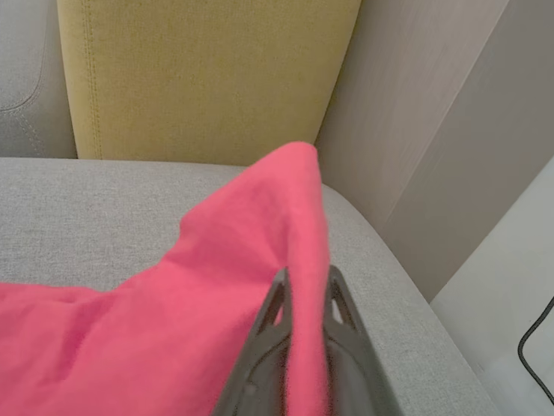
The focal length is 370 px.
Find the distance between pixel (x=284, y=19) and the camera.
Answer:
I'd say 0.403 metres.
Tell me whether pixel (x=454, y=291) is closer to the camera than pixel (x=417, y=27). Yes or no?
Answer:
No.
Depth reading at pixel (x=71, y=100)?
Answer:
0.456 metres.
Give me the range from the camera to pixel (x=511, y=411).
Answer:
The camera is 0.517 metres from pixel (x=511, y=411).
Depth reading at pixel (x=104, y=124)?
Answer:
0.431 metres from the camera.
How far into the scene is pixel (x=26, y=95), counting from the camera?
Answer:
0.473 metres, roughly.
